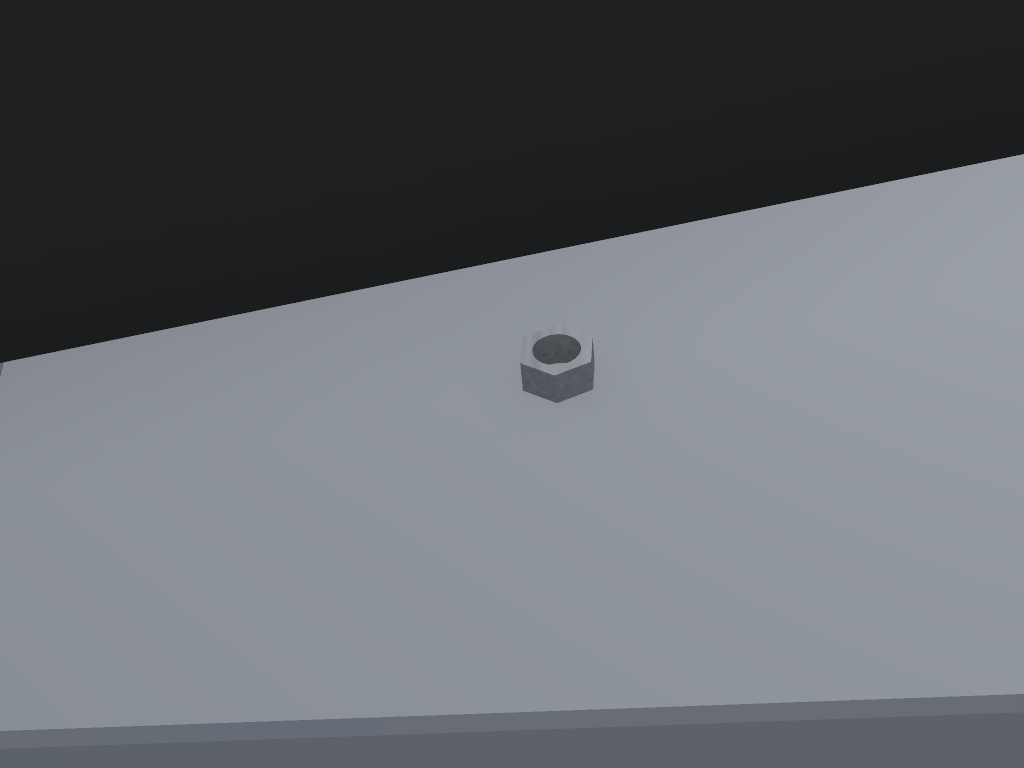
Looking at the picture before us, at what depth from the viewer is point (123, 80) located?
0.427 m

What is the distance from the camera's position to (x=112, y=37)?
0.421 meters

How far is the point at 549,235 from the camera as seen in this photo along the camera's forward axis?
46.9 cm

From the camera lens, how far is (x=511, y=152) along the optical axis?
17.92 inches

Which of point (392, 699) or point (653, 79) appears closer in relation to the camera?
point (392, 699)

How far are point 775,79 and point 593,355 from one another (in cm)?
6.6

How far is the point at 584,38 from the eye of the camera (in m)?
0.443

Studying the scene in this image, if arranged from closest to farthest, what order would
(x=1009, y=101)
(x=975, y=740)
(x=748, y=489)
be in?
(x=975, y=740)
(x=748, y=489)
(x=1009, y=101)

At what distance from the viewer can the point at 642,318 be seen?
1.487 ft

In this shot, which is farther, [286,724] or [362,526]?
[362,526]

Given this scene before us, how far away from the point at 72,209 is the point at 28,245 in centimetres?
1.1

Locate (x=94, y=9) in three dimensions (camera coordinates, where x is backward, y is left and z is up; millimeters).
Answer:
(-417, 72, 65)

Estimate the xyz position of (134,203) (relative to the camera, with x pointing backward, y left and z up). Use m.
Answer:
(-0.443, 0.069, 0.033)

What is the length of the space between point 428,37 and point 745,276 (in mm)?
77

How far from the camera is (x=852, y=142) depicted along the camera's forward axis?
0.472m

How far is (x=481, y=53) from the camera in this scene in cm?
44.0

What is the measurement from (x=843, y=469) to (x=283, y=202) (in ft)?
0.381
